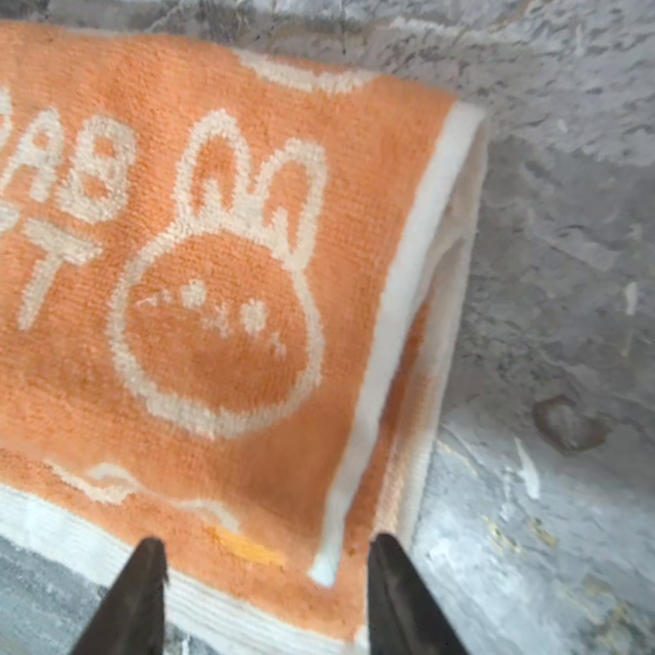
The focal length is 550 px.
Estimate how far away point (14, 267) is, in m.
0.141
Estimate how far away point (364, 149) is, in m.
0.108
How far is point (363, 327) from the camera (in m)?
0.109
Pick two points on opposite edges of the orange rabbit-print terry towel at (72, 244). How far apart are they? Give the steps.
Real span ≈ 15.2 cm
Edges: (10, 538), (116, 36)
Span in pixels = √((116 − 10)² + (538 − 36)²) = 513 px
